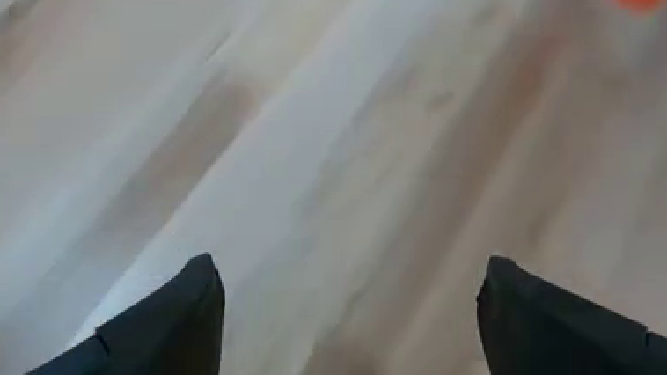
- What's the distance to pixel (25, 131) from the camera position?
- Approx. 0.261m
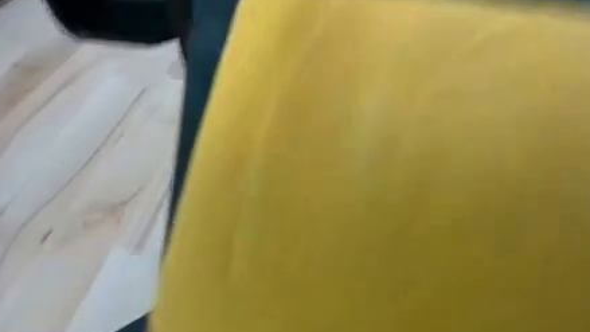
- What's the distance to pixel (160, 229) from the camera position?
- Approx. 0.350m
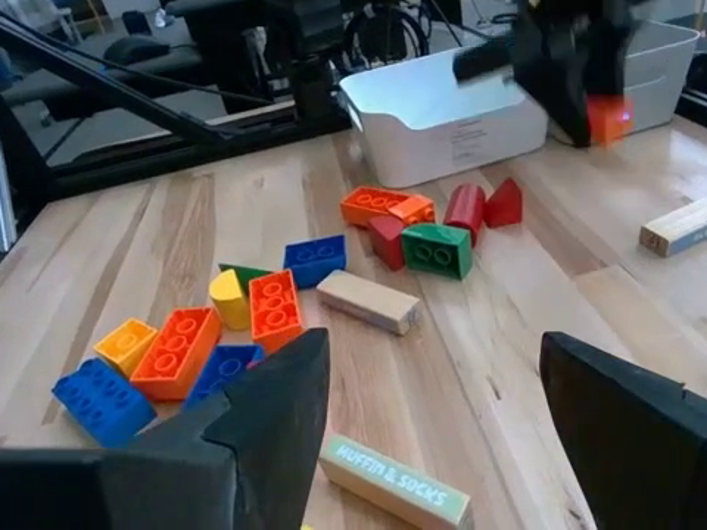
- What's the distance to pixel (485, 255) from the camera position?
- Approx. 0.359m
